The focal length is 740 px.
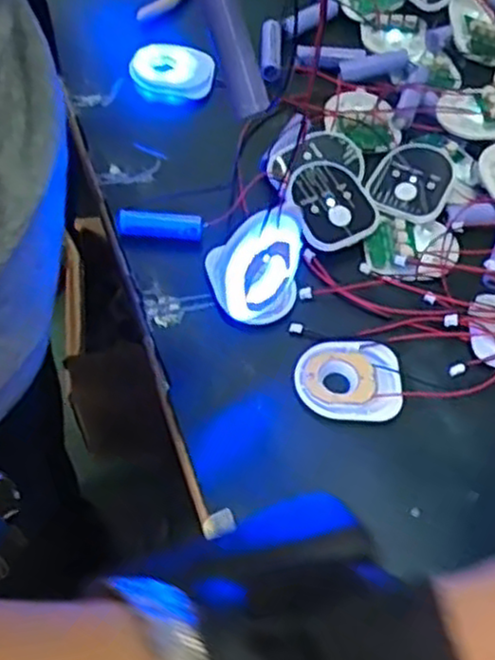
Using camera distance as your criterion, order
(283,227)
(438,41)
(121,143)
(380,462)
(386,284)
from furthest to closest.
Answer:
(438,41) > (121,143) > (386,284) > (380,462) > (283,227)

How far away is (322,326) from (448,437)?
100mm

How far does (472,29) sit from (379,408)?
319 mm

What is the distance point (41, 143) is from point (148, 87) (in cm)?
27.2

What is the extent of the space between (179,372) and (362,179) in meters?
0.17

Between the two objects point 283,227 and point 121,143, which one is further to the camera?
point 121,143

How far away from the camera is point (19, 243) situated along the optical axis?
0.27 meters

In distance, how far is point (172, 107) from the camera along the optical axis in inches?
21.15

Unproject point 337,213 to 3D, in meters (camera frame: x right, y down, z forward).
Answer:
(0.055, -0.070, 0.467)

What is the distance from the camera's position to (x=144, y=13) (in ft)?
1.91

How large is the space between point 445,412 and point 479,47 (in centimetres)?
30.5

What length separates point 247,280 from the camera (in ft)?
1.13

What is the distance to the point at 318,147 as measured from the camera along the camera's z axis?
498 millimetres

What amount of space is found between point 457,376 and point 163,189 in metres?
0.22

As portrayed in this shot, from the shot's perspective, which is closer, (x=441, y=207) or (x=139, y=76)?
(x=441, y=207)

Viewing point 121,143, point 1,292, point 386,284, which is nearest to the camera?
point 1,292

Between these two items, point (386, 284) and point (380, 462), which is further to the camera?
point (386, 284)

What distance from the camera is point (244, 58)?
0.29m

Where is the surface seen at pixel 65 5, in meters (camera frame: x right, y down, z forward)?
(-0.131, -0.231, 0.557)

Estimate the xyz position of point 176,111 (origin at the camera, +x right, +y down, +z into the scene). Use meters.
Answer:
(-0.049, -0.151, 0.533)

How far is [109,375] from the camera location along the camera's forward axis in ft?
3.46

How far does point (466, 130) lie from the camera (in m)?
0.51

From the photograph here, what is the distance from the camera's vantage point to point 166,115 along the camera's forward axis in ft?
1.74
